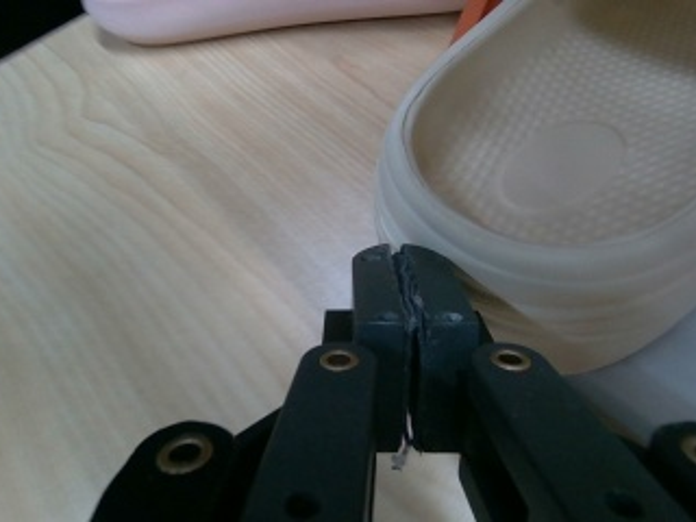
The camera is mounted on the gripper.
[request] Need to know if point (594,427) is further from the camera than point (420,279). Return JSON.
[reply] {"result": false}
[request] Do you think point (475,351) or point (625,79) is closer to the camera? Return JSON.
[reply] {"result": "point (475,351)"}
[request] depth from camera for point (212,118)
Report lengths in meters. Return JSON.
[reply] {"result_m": 0.219}
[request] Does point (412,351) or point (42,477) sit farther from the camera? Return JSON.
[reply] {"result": "point (42,477)"}
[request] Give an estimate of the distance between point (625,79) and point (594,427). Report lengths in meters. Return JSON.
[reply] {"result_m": 0.115}
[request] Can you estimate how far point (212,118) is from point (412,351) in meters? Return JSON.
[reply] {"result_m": 0.176}
